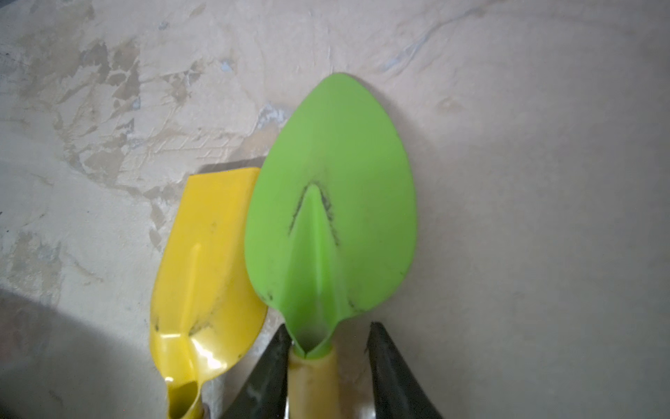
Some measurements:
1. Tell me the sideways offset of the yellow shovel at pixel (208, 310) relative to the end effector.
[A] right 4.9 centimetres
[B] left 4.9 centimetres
B
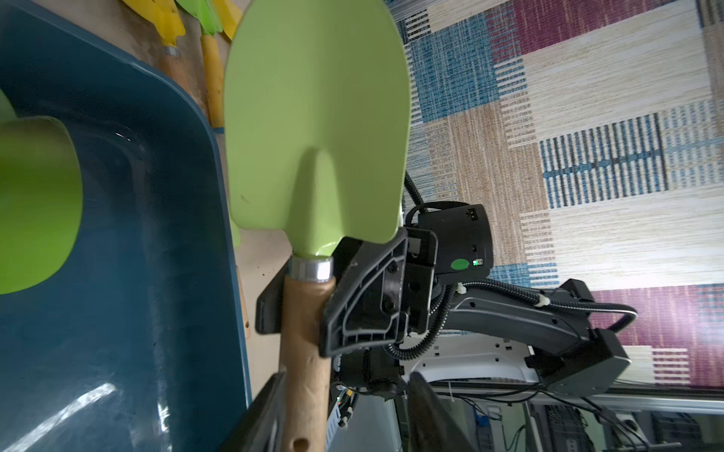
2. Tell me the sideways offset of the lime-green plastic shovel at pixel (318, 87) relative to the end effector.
Left 1.2 centimetres
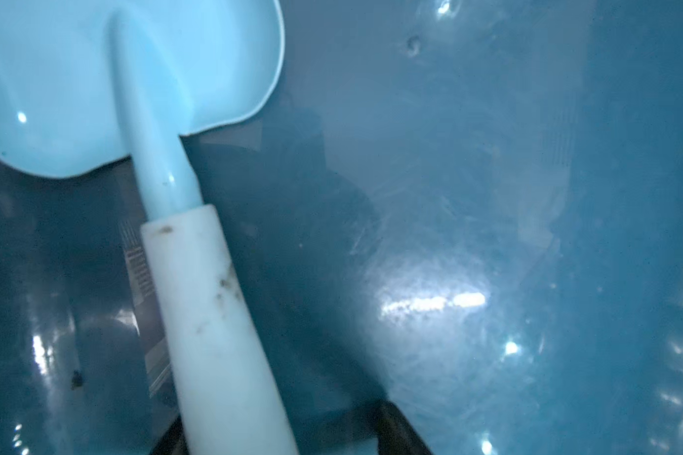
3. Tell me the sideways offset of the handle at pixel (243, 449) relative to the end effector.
Left 1.1 centimetres
